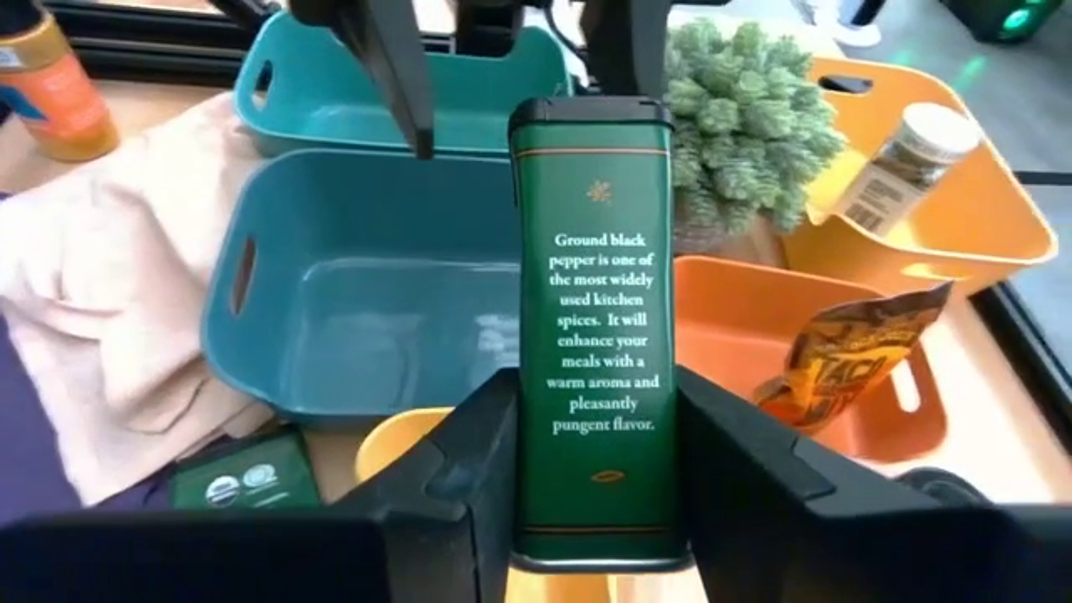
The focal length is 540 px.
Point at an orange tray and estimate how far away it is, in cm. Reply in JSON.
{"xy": [746, 304], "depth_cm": 34.2}
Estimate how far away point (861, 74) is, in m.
0.443
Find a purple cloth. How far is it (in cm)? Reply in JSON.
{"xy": [36, 488], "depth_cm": 25.0}
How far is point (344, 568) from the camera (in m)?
0.035
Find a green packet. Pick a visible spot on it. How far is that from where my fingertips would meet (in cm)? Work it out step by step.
Where the fingertips would meet: at (589, 391), depth ≈ 10.9 cm
Green packet: at (252, 474), depth ≈ 24.6 cm
Forward = object depth − fingertip depth = 24.6 − 10.9 = 13.7 cm
Right of the fingertips ≈ -14.1 cm
Down from the fingertips ≈ 6.2 cm
Distance = √(forward² + right² + down²) = √(13.7² + (-14.1)² + 6.2²) = 20.6 cm
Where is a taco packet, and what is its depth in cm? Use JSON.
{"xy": [858, 337], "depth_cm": 24.2}
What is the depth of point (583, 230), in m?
0.093
